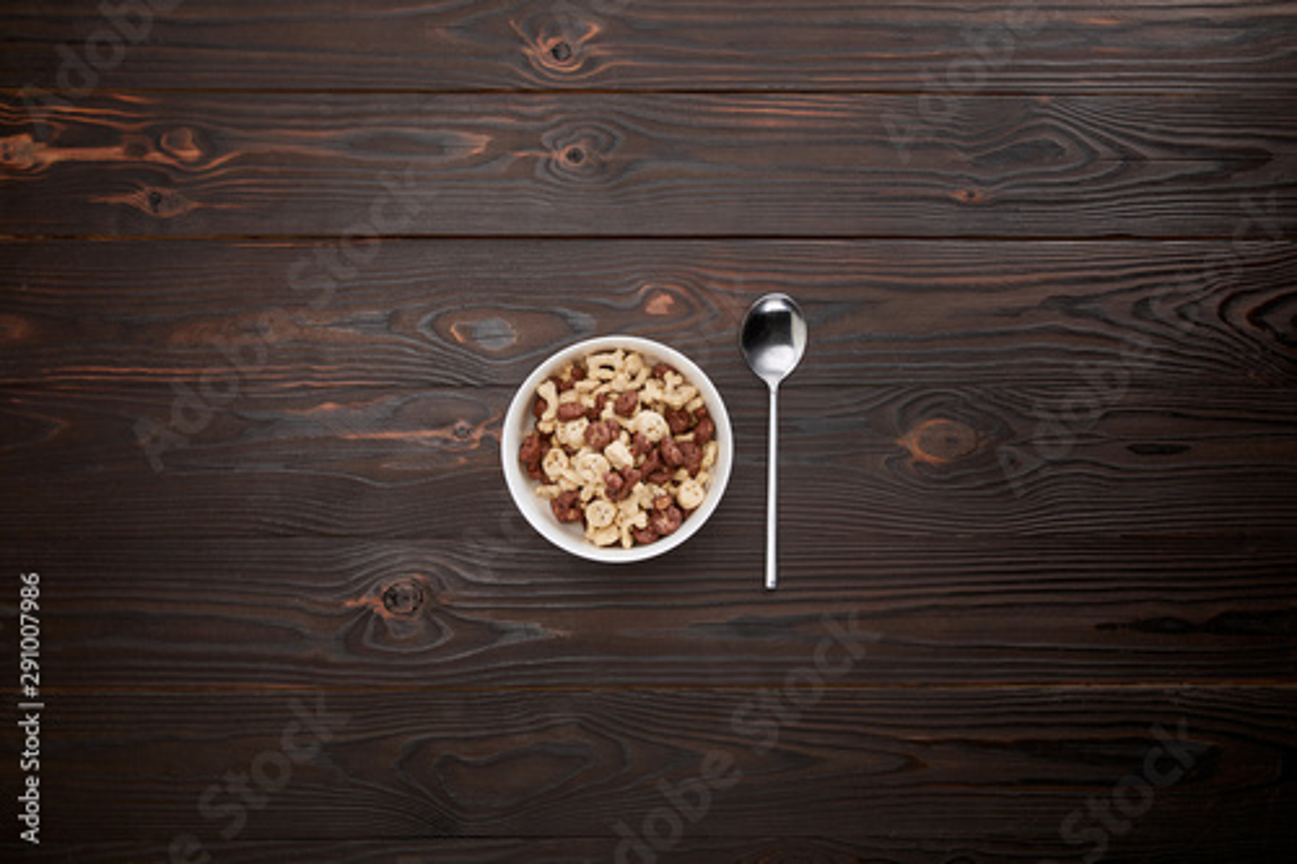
**Question:** Find the depth of the white bowl @ 543,504. Use millimetres.
**Answer:** 680 mm

**Question:** Estimate the true distance between the spoon handle @ 771,499 and the metal spoon @ 774,367. Use millimetres.
**Answer:** 87 mm

**Question:** For the log: distance between the white bowl @ 543,504 and point 263,112 in millimetres?
**Answer:** 330 mm

**Question:** How far does the metal spoon @ 774,367 lie from the point of view of this shot in millimetres?
**Answer:** 701 mm

